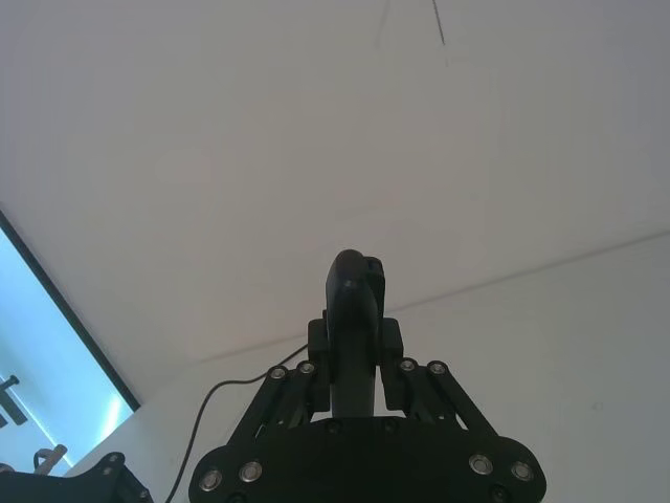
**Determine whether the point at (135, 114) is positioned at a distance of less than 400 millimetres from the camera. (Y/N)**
N

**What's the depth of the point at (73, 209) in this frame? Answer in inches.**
32.4 inches

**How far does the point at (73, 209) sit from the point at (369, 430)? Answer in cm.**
90.3 centimetres

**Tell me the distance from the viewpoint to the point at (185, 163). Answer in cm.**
69.3 centimetres

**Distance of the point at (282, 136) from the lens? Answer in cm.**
61.9 centimetres

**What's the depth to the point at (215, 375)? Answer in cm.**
72.7 centimetres

